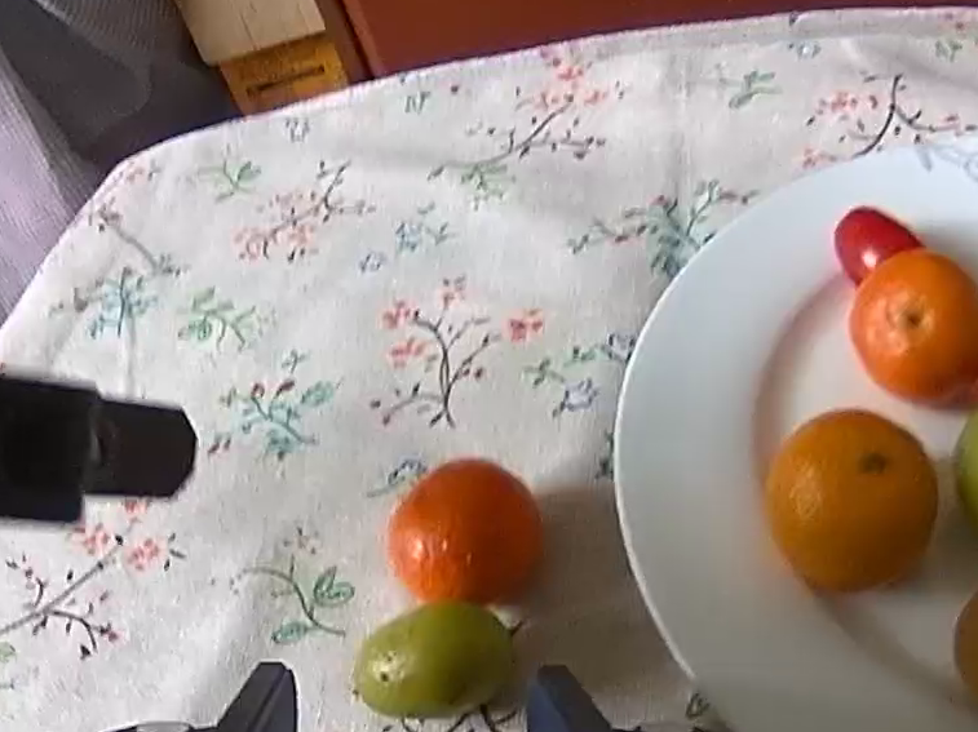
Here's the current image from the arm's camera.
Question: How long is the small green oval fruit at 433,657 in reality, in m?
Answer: 0.032 m or so.

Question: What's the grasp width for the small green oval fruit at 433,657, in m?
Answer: About 0.022 m across.

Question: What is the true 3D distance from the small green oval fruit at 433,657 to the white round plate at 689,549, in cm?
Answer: approx 5.4 cm

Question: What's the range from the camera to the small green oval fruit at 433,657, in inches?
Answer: Maybe 7.1 in.

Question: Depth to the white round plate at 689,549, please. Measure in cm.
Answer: Its depth is about 18.2 cm.

